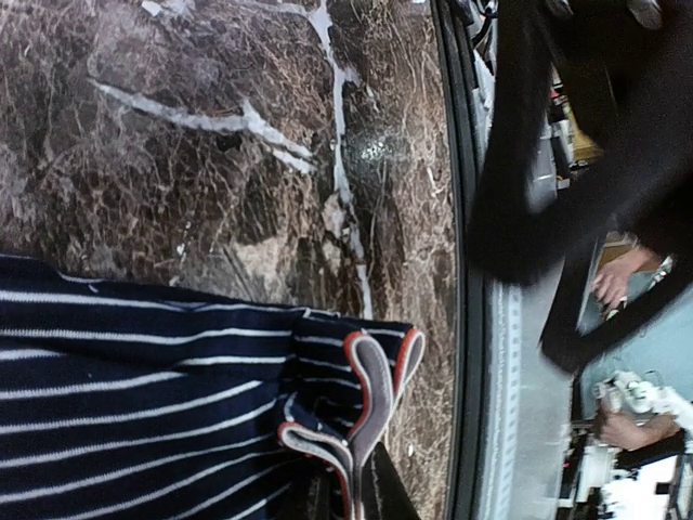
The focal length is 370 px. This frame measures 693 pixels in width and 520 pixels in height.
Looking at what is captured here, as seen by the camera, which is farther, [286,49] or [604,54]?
[286,49]

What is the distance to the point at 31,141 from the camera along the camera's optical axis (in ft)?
0.183

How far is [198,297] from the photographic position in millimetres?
79

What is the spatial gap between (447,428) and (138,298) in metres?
0.163

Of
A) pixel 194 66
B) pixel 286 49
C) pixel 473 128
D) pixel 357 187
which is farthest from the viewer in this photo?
pixel 473 128

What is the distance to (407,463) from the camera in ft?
0.467

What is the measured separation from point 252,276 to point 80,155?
0.175 feet

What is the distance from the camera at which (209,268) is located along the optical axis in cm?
8.7

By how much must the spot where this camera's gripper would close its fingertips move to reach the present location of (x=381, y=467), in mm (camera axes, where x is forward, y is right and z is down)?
(-17, 8, -8)

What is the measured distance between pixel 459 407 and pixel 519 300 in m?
0.134

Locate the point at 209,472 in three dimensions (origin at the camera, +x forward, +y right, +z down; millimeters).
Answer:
(74, -30, 50)

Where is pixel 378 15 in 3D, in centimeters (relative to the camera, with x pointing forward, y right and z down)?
(17.0, 2.2, -13.3)

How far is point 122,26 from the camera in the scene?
7.1cm

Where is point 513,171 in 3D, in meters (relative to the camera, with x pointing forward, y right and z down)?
(0.062, 0.033, -0.017)

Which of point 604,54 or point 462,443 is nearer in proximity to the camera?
point 604,54

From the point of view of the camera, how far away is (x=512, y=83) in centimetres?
6.6

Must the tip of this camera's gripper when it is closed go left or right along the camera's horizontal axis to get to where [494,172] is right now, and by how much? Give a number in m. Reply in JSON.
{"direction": "right", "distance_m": 0.027}

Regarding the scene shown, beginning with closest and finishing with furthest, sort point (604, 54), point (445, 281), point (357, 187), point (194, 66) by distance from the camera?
point (604, 54) → point (194, 66) → point (357, 187) → point (445, 281)

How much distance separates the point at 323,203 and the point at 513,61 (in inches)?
2.89

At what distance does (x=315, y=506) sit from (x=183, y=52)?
11.5cm

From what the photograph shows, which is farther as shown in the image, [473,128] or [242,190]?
[473,128]

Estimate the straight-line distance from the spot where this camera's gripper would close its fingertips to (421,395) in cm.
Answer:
7.1

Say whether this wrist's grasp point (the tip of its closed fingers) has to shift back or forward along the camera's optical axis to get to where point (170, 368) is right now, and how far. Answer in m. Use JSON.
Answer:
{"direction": "back", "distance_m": 0.021}

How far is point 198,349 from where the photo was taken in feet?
0.250

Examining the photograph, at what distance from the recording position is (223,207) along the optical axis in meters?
0.092

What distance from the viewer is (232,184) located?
95 millimetres

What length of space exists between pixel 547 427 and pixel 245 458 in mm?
428
